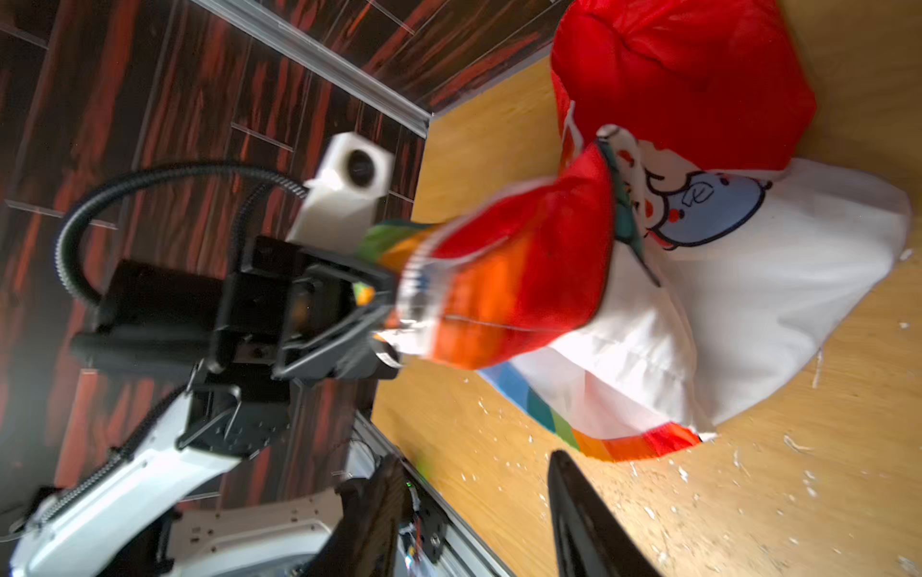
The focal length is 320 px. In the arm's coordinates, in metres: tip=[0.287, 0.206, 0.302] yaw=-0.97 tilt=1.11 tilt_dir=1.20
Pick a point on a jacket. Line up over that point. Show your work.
Jacket: pixel (748, 279)
Where the gripper would land: (722, 432)
Gap right in the image ≈ 0.049 m
Gap up in the image ≈ 0.113 m
Image right, in the arm's axes = (cos(yaw), sin(yaw)) = (cos(-0.97), sin(-0.97)) = (0.565, -0.825)
Image up, in the arm's axes = (-sin(yaw), cos(yaw)) = (0.825, 0.565)
Move = gap right × image right + gap up × image up = 0.049 × (0.565, -0.825) + 0.113 × (0.825, 0.565) = (0.121, 0.023) m
Target = tip + move = (0.287, 0.206) + (0.121, 0.023) = (0.408, 0.229) m
Distance to move = √(0.121² + 0.023²) = 0.123 m
Lined up already (within 0.02 m)? 0.123 ≥ 0.02, so no
